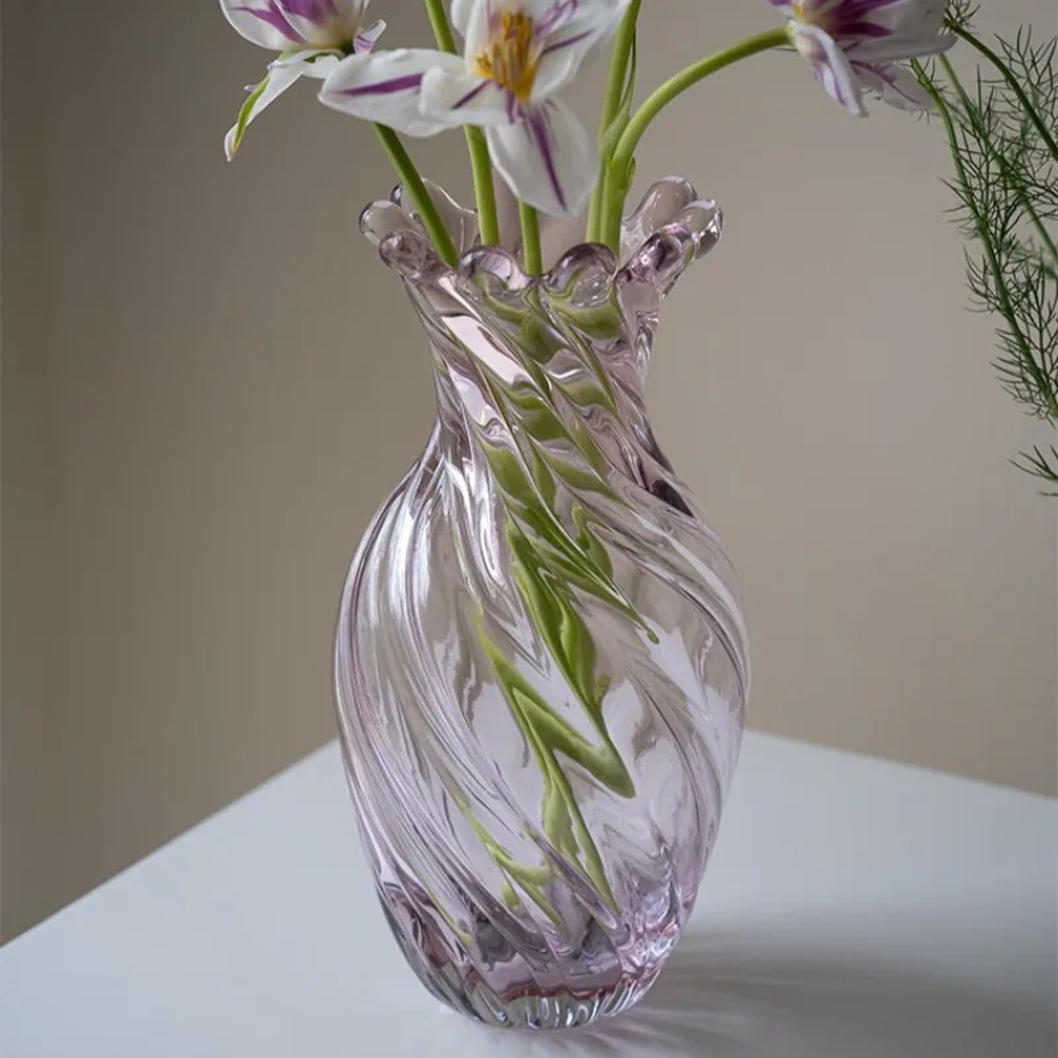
Q: Distance of the flower center at 511,56 from the lens (metres)? Return JSON.
A: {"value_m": 0.504}
Q: Can you tell if the vase base at 544,1005 is more than 0.3 metres away from the camera? Return JSON.
A: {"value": true}
Q: How long would a straight line from the point at 474,620 to the transparent glass vase at 540,636 be (metres)? Return JSON.
A: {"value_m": 0.020}
Q: Find the depth of the white petal at 388,87. (Unit: metres) Return JSON.
A: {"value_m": 0.506}
Q: Is the green flower stem at 655,109 less than 0.3 metres away from where the picture was taken? Return JSON.
A: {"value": false}
Q: what is distance of the transparent glass vase at 540,636 to the camera
(Unit: metres) Return JSON.
A: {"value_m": 0.592}
Q: quick check: the point at 605,376 or the point at 753,862 closer to cam? Return JSON.
A: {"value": "point at 605,376"}
